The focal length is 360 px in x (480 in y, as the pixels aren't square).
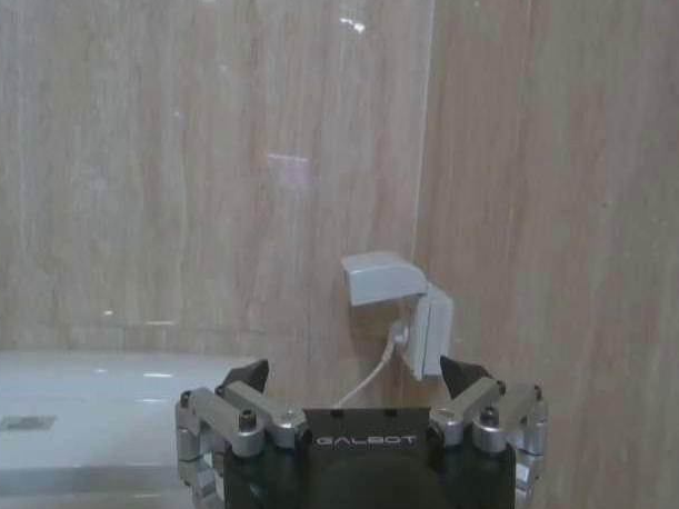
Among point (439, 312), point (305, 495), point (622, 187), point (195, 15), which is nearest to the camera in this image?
point (305, 495)

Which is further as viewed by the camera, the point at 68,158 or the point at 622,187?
the point at 68,158

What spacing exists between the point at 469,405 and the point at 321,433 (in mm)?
55

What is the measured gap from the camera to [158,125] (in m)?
0.534

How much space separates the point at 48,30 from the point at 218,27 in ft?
0.758

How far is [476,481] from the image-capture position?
0.112 meters

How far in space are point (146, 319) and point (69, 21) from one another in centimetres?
33.7

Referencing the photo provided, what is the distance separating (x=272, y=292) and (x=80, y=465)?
319 mm

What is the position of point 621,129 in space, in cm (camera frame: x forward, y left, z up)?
(27.0, -21.6, 7.2)

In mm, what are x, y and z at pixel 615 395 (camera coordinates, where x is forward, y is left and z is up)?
(259, -204, -78)

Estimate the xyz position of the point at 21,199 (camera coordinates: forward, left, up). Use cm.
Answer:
(51.0, 45.6, 5.9)

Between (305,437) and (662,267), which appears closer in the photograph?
(305,437)

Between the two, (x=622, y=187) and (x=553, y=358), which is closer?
(x=622, y=187)

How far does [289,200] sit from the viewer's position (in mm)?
575

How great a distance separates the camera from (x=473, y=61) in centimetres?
47.8

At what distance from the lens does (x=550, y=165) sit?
1.102 feet

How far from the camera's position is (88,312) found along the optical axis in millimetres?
534

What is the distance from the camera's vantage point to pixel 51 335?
20.73 inches

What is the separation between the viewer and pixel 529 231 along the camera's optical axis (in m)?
0.356

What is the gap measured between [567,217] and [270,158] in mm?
410

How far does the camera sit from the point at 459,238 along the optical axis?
1.583ft

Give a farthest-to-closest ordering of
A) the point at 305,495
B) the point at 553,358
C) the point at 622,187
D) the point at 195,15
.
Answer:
the point at 195,15
the point at 553,358
the point at 622,187
the point at 305,495

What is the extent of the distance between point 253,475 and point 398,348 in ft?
1.436
